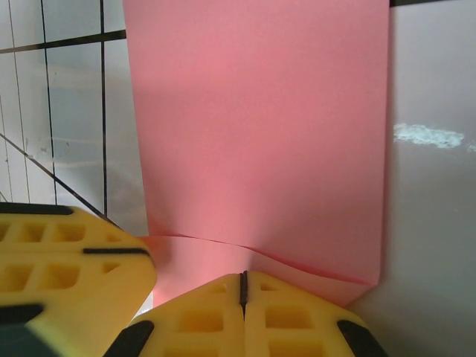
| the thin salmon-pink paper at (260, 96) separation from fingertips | 60 mm |
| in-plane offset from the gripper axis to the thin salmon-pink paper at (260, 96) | 4 mm right, 57 mm up |
